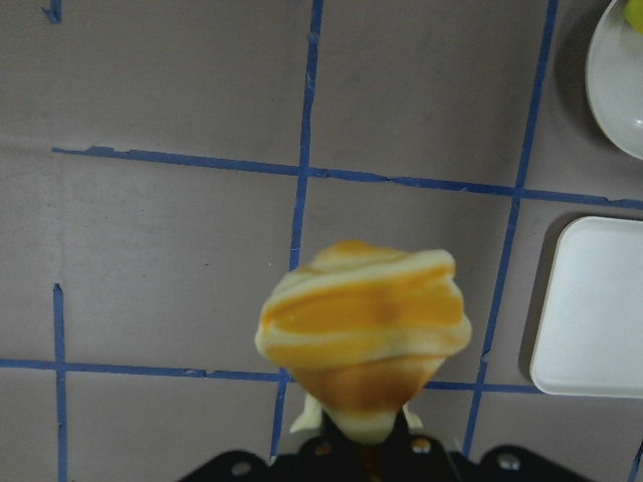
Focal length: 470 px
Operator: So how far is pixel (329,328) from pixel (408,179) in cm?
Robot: 40.2 centimeters
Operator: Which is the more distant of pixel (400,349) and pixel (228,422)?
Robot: pixel (228,422)
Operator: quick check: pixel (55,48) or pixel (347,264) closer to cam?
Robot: pixel (347,264)
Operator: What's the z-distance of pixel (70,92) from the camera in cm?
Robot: 45.4 centimeters
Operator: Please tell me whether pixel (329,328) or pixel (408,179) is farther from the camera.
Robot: pixel (408,179)
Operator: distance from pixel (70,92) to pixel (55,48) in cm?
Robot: 4.2 centimeters
